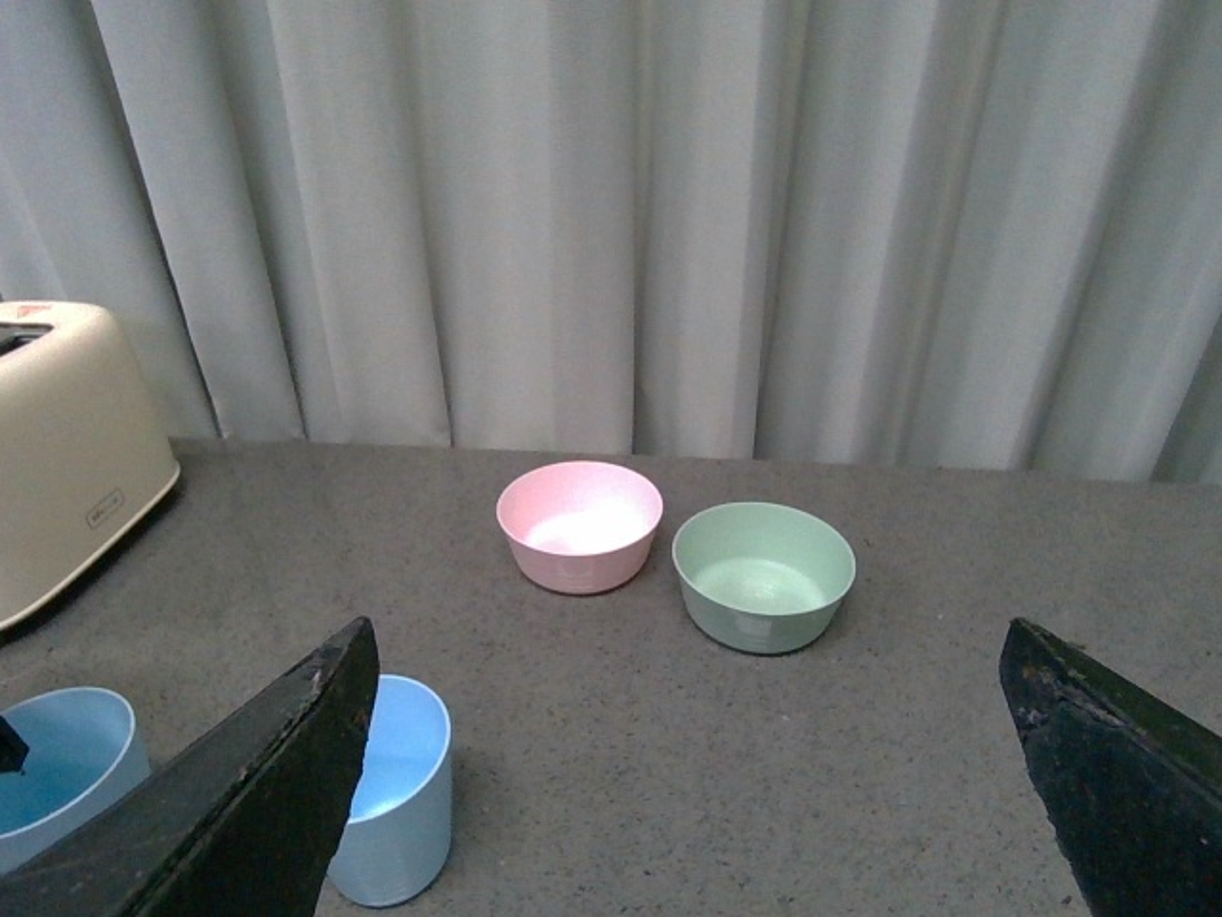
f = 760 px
**An instruction says 'move ___ from the cream toaster located at (86, 459) to reach the blue cup located at (392, 851)' in the camera's view. Which word would make it wrong, left or right?**
Left.

**If you trim the photo inward from its left edge, which gets cut off first, the blue cup located at (392, 851) or the cream toaster located at (86, 459)?**
The cream toaster.

